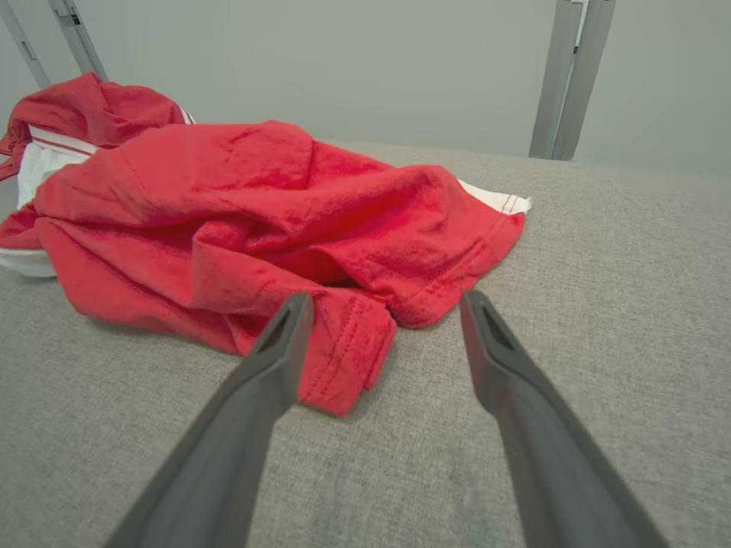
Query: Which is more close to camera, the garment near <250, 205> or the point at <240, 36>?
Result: The garment near <250, 205>.
